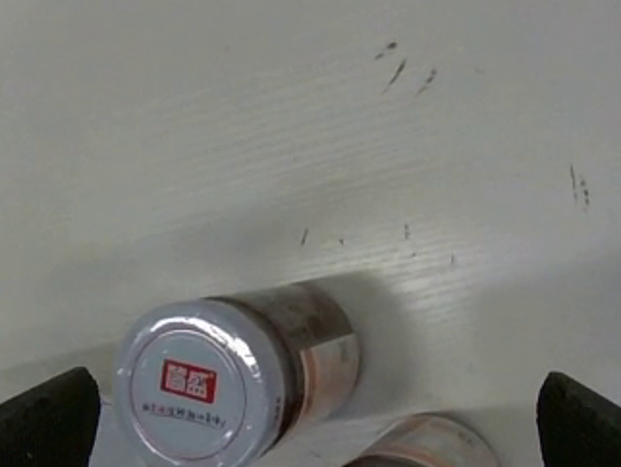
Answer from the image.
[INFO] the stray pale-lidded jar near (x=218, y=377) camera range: 24.7 centimeters.
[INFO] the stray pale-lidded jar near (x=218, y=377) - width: 5.5 centimeters.
